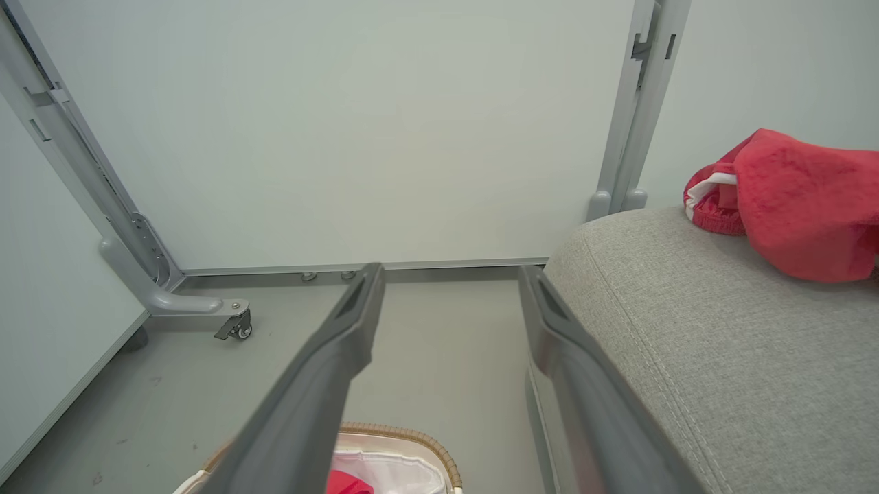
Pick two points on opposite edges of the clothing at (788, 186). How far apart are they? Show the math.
Actual span ~ 9.5 cm
Endpoints: (773, 264), (797, 141)
Apparent span = sqrt((797 - 773)**2 + (264 - 141)**2) = 125 px
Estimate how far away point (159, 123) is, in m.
0.596
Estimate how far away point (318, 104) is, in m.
0.576
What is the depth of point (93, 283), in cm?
57.7
